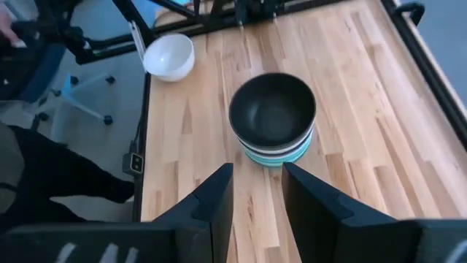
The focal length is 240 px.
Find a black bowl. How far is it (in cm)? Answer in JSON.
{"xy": [273, 104], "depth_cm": 48.0}
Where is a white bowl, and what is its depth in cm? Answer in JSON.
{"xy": [169, 55], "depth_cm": 72.9}
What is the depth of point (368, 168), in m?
0.519
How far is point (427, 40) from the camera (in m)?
1.598
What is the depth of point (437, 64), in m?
0.571
